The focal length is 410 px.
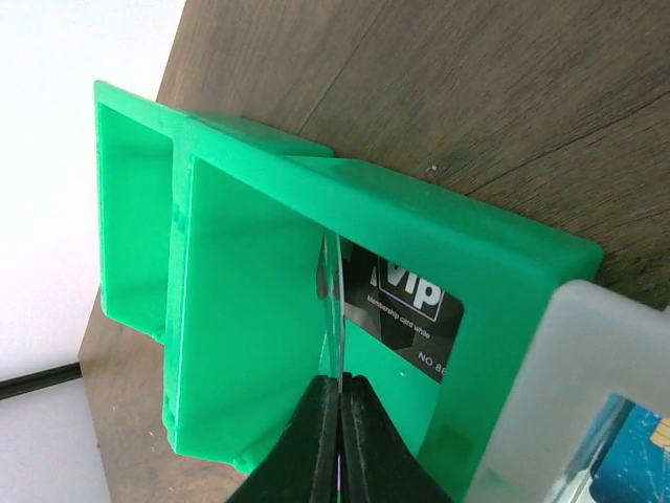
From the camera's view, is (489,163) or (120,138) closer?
(489,163)

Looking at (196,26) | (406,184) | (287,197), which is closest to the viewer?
(287,197)

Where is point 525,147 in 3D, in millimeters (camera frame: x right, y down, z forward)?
(62, -33, 130)

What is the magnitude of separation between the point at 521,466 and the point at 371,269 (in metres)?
0.095

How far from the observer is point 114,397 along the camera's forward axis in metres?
0.626

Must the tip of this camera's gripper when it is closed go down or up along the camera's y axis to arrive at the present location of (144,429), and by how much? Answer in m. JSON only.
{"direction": "down", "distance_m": 0.192}

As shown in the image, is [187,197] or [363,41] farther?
[363,41]

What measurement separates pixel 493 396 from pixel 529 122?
0.098 m

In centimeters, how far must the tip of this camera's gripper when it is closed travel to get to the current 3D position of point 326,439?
2.9

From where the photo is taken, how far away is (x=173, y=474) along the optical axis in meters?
0.450

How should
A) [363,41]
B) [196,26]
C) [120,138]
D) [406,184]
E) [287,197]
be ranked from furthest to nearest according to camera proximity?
[196,26]
[120,138]
[363,41]
[406,184]
[287,197]

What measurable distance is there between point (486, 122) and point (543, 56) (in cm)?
2.5

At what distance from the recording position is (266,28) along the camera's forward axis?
0.741 ft

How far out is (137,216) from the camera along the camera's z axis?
0.811ft

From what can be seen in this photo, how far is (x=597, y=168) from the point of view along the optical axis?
0.116m

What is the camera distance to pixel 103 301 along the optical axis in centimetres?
25.9

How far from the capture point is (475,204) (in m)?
0.128

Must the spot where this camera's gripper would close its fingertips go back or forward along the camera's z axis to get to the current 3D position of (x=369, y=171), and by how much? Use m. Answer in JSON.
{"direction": "forward", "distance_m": 0.050}

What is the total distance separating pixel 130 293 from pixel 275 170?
0.207 meters

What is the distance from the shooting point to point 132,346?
20.26 inches

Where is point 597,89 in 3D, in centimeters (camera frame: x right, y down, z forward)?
(7.5, -4.6, 11.4)

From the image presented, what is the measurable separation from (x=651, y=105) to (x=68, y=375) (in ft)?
3.360

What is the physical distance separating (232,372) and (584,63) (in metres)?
0.171

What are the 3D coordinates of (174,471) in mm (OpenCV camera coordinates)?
(-175, 242, 445)

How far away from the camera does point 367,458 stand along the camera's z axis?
61 mm

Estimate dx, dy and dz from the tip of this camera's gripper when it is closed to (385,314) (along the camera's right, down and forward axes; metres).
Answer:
(0.018, -0.011, 0.054)

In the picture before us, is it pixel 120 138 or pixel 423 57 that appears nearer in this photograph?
pixel 423 57
